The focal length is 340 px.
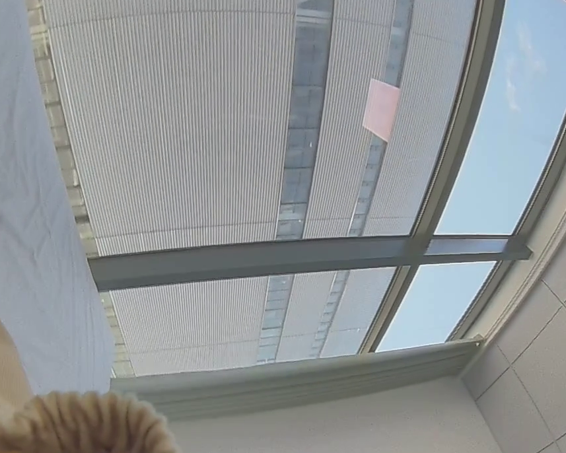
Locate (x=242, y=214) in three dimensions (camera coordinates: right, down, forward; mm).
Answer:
(-175, -55, 1505)

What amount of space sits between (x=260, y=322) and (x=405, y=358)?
113.3 cm

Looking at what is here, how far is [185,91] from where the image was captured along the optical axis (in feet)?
3.782

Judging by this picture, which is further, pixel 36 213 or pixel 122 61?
pixel 122 61

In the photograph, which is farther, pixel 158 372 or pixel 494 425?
pixel 494 425

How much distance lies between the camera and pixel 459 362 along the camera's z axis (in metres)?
2.543

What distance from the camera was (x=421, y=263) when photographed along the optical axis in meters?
1.848

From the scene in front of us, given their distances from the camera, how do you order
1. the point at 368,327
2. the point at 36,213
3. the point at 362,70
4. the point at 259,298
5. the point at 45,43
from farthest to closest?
the point at 368,327 > the point at 259,298 > the point at 362,70 > the point at 45,43 > the point at 36,213

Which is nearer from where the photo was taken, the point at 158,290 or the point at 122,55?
the point at 122,55

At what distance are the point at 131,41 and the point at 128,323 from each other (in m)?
1.233

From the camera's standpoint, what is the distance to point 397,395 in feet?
7.826

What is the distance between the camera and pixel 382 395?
2362 millimetres

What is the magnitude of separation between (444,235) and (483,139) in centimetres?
59.0

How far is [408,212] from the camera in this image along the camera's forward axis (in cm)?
182.2

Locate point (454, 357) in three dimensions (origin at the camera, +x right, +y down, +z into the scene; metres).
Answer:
(1.364, 0.928, 2.467)

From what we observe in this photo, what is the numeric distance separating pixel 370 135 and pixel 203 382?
151.4 cm

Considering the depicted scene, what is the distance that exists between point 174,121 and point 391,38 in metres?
0.862

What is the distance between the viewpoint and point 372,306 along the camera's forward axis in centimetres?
206.0

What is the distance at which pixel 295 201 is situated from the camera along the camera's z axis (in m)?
1.561

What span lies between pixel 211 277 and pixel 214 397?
0.864m

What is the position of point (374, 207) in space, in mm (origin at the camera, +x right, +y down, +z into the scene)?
(447, -99, 1726)

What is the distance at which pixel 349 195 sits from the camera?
5.356ft

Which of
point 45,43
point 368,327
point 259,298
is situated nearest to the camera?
point 45,43
